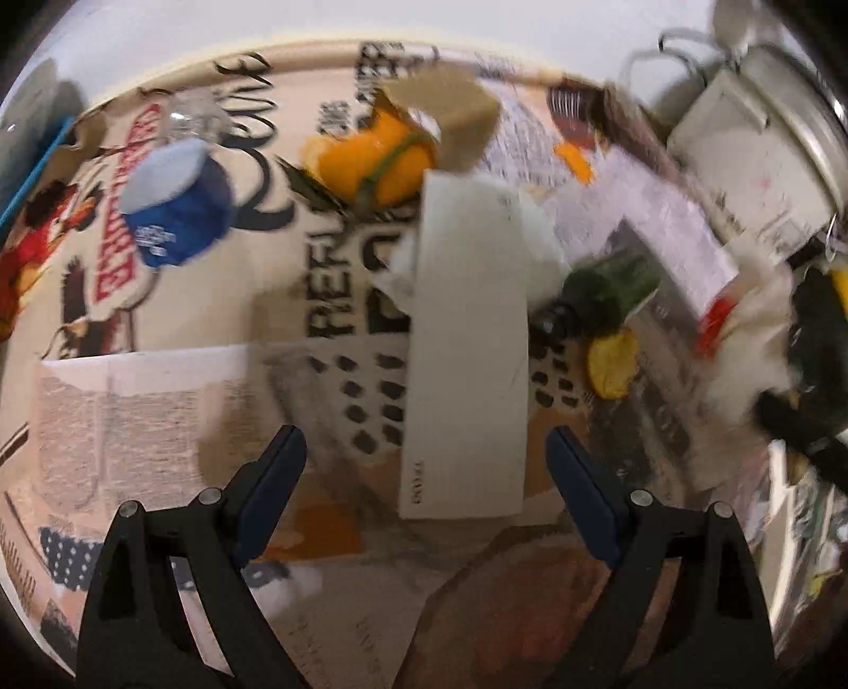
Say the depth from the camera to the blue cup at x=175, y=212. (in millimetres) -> Its depth is about 116 millimetres.
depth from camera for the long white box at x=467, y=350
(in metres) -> Depth: 0.13 metres.
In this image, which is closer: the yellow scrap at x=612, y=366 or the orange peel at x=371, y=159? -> The orange peel, it seems.
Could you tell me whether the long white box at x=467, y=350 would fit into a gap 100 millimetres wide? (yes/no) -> yes
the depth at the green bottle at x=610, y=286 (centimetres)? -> I'd estimate 14 centimetres.
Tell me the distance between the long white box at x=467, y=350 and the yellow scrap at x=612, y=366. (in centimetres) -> I get 9 centimetres.
